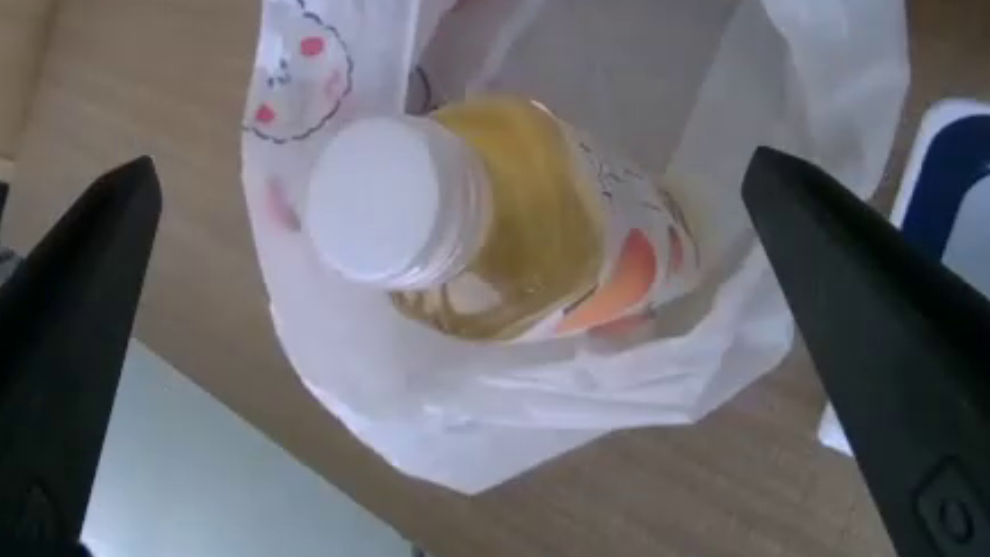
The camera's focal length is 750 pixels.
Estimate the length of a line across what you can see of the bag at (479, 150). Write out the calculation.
Physical size ≈ 23.9 cm
Edge pixels: (242, 150), (888, 150)
Apparent size = 888 − 242 = 646 px
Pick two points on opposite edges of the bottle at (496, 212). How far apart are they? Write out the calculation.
Physical size ≈ 6.6 cm
Edge pixels: (475, 98), (520, 340)
Apparent size = √((520 − 475)² + (340 − 98)²) = 246 px
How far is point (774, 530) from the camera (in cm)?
25.4
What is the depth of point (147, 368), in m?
1.525
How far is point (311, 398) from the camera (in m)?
0.378
